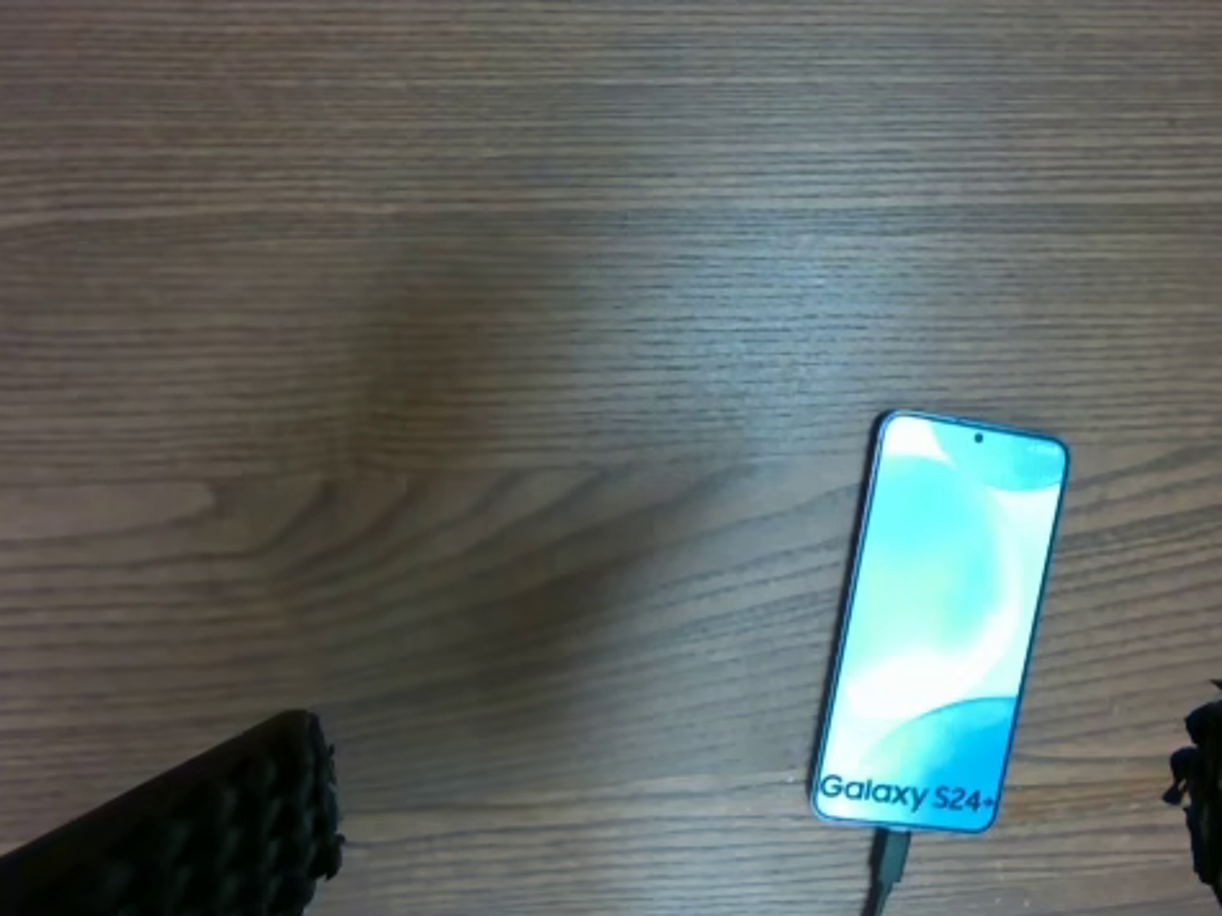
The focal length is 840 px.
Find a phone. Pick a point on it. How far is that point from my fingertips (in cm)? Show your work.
Where the fingertips would meet: pixel (729, 758), depth ≈ 9.5 cm
Phone: pixel (968, 482), depth ≈ 31.0 cm
Ahead = object depth - fingertip depth = 31.0 - 9.5 = 21.5 cm
Right of the fingertips ≈ 8.6 cm
Down from the fingertips ≈ -2.6 cm
Total distance = sqrt(ahead^2 + right^2 + down^2) = sqrt(21.5^2 + 8.6^2 + (-2.6)^2) = 23.3 cm
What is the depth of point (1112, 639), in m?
0.334
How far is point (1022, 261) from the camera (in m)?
0.313
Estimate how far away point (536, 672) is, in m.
0.305
